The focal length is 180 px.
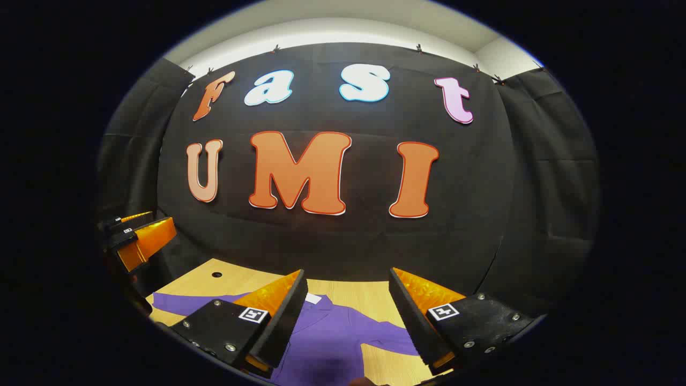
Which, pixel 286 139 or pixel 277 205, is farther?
pixel 277 205

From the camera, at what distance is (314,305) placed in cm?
48.7

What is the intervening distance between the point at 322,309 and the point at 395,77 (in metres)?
0.985

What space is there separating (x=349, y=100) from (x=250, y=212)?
0.572m

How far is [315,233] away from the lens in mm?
596

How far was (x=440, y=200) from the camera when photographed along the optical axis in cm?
56.6

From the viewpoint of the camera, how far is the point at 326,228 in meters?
0.588

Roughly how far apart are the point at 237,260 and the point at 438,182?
0.947 metres

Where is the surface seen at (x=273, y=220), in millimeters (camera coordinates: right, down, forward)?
(-256, 91, 580)

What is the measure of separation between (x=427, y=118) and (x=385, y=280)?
782 mm

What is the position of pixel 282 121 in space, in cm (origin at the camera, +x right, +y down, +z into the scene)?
(-20.5, -29.2, 49.7)

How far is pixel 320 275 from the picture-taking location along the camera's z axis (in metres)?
0.680

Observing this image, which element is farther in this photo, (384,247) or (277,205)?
(384,247)

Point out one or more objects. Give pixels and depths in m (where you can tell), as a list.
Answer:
- garment (332, 343)
- table (353, 292): 0.609 m

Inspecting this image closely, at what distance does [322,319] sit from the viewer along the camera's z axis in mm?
418

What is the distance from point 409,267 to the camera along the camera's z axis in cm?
65.9

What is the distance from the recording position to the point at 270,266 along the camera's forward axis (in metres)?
0.663
